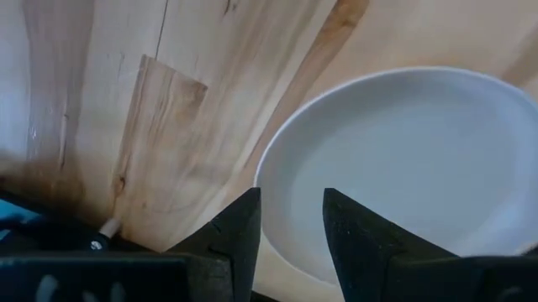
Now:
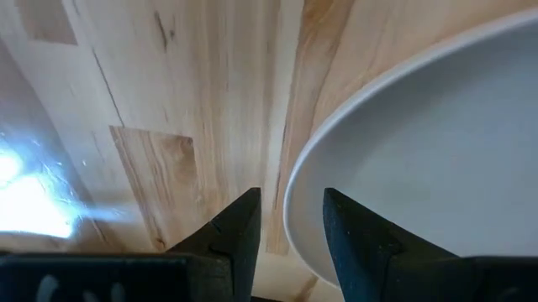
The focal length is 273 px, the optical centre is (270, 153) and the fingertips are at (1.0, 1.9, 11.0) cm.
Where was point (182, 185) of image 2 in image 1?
[177, 125]
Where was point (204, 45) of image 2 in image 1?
[252, 23]
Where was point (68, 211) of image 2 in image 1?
[42, 122]
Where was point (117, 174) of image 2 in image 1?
[121, 97]
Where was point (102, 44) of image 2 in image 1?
out of view
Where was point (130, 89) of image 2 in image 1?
[180, 32]
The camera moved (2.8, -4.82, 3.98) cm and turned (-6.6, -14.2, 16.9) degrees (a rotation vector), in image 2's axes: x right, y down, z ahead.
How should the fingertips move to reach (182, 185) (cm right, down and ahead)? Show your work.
Match in image 1: (177, 125)
Lens distortion: small
Corrected for the turn = (177, 125) rotated by (6.6, 14.2, -16.9) degrees = (238, 113)
Disparity in y = 113 - 185 = -72 px
Pixels from centre = 113 - 153 = -40 px
Depth = (focal length * move down - pixels from centre * move ahead) / disparity = (273 * (-4.82) - (-40) * 3.98) / (-72) = (-1315.86 - (-159.2)) / (-72) = -1156.66 / (-72) = 16.1 cm
Right of the camera = (x - centre x) * depth / focal length = (182 - 270) * 16.1 / 273 = -5.2 cm
Down from the camera = (y - centre y) * depth / focal length = (185 - 153) * 16.1 / 273 = 1.9 cm
Offset = (right, down, depth) - fingertips = (-5.2, 1.9, 16.1) - (1.0, 1.9, 11.0) = (-6.2, 0.0, 5.1) cm
Would the fingertips close on that exact spot? no
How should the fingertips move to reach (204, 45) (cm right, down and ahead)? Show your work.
Match in image 1: (252, 23)
Lens distortion: small
Corrected for the turn = (252, 23) rotated by (6.6, 14.2, -16.9) degrees = (276, -16)
Disparity in x = 276 - 204 = 72 px
Pixels from centre = 276 - 270 = 6 px
Depth = (focal length * move right - pixels from centre * move ahead) / disparity = (273 * 2.8 - 6 * 3.98) / 72 = (764.4 - 23.88) / 72 = 740.52 / 72 = 10.3 cm
Right of the camera = (x - centre x) * depth / focal length = (204 - 270) * 10.3 / 273 = -2.5 cm
Down from the camera = (y - centre y) * depth / focal length = (45 - 153) * 10.3 / 273 = -4.1 cm
Offset = (right, down, depth) - fingertips = (-2.5, -4.1, 10.3) - (1.0, 1.9, 11.0) = (-3.5, -6.0, -0.7) cm
Would the fingertips close on that exact spot? no
